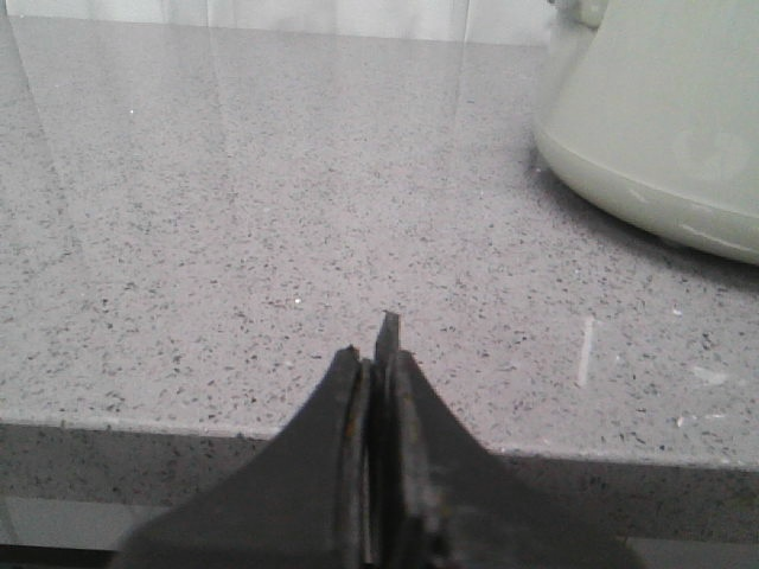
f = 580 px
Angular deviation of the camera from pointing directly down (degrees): 56°
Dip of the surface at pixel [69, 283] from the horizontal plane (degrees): 0°
